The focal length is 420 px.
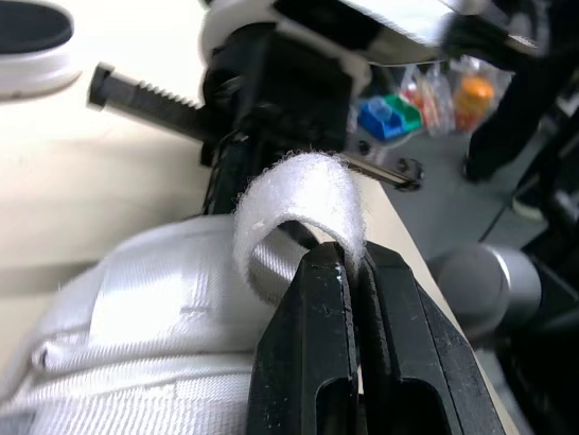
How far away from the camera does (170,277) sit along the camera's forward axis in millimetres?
103

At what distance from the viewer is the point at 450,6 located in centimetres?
10.0

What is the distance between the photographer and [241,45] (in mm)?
137

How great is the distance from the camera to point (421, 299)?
0.229 feet

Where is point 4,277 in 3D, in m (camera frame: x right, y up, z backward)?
(-0.116, -0.024, -0.173)

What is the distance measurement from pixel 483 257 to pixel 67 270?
1.047 ft

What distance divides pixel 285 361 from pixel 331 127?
0.281ft

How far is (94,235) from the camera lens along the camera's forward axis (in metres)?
0.194

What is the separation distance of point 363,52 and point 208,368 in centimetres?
10.0

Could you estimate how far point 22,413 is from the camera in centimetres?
8.0

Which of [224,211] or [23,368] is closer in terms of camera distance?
[23,368]

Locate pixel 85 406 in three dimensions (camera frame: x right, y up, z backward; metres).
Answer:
(-0.038, -0.035, -0.078)

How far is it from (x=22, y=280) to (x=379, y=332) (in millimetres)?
164

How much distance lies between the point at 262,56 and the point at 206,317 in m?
0.079

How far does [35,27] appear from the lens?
25.4cm

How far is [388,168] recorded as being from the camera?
15.3cm

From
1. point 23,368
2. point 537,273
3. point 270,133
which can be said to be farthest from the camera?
point 537,273

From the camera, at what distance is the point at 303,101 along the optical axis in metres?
0.129

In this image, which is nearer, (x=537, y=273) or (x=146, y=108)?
(x=146, y=108)

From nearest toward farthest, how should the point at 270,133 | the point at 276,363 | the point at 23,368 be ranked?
the point at 276,363 → the point at 23,368 → the point at 270,133

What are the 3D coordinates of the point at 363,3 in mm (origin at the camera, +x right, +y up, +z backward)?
(17, 51, -98)

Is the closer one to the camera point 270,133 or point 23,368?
point 23,368

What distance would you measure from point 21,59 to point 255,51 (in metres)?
0.179
